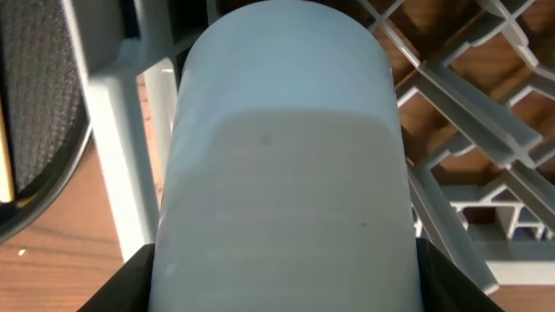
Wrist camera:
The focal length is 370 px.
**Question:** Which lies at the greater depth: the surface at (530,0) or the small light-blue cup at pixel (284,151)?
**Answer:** the surface at (530,0)

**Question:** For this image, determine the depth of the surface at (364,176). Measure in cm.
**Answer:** 7.9 centimetres

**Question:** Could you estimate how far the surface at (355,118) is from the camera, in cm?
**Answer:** 8.3 centimetres

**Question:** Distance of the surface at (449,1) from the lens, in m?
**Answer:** 0.165 metres

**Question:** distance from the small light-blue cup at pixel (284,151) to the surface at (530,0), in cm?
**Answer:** 13.3 centimetres

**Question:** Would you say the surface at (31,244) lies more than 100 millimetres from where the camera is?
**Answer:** yes

